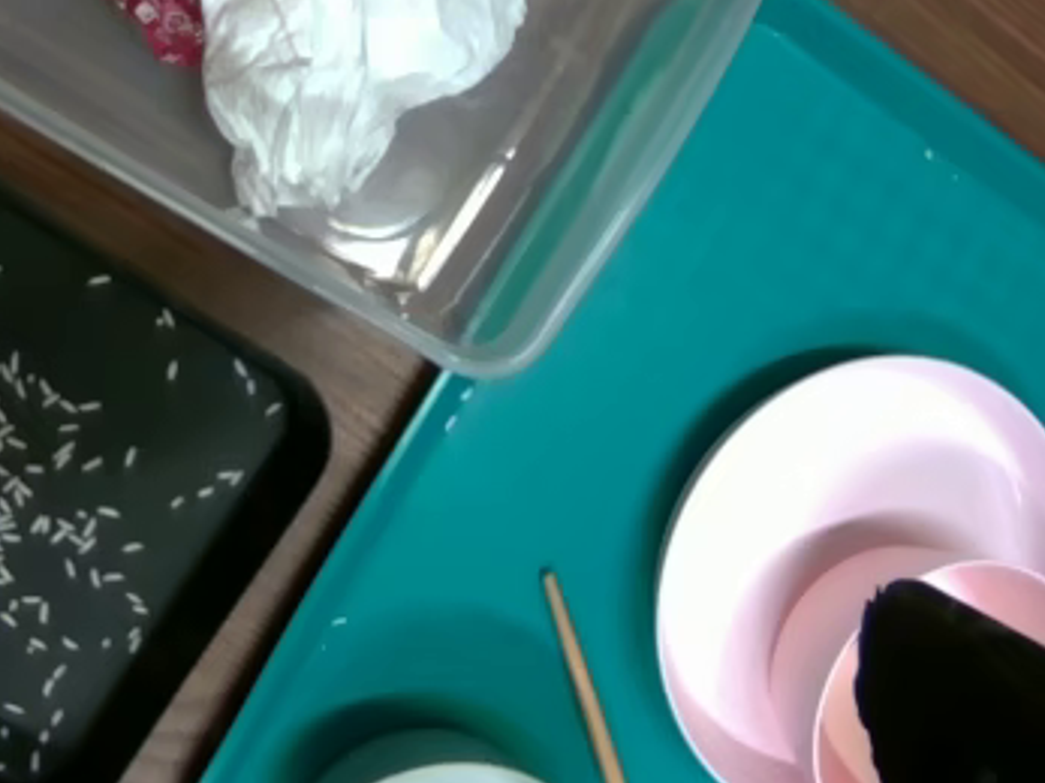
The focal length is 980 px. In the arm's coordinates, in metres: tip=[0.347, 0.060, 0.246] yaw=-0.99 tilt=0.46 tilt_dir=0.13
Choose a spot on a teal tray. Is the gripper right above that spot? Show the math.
Teal tray: pixel (853, 230)
Spot straight below the gripper: (244, 338)
Offset right in the picture ≈ 0.238 m
Offset up in the picture ≈ 0.040 m
Picture right, in the arm's axes = (cos(yaw), sin(yaw)) = (cos(-0.99), sin(-0.99)) = (0.549, -0.836)
Picture up, in the arm's axes = (-sin(yaw), cos(yaw)) = (0.836, 0.549)
Move = offset right × picture right + offset up × picture up = 0.238 × (0.549, -0.836) + 0.040 × (0.836, 0.549) = (0.164, -0.177) m
Target = tip + move = (0.347, 0.060) + (0.164, -0.177) = (0.511, -0.117) m
Length of the move = √(0.164² + (-0.177)²) = 0.241 m
Lined up (within 0.02 m)? 0.241 ≥ 0.02, so no
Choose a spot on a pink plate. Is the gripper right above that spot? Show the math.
Pink plate: pixel (892, 456)
Spot straight below the gripper: (244, 338)
Offset right in the picture ≈ 0.254 m
Offset up in the picture ≈ -0.049 m
Picture right, in the arm's axes = (cos(yaw), sin(yaw)) = (cos(-0.99), sin(-0.99)) = (0.549, -0.836)
Picture up, in the arm's axes = (-sin(yaw), cos(yaw)) = (0.836, 0.549)
Move = offset right × picture right + offset up × picture up = 0.254 × (0.549, -0.836) + (-0.049) × (0.836, 0.549) = (0.098, -0.239) m
Target = tip + move = (0.347, 0.060) + (0.098, -0.239) = (0.445, -0.179) m
Length of the move = √(0.098² + (-0.239)²) = 0.258 m
Lined up (within 0.02 m)? 0.258 ≥ 0.02, so no
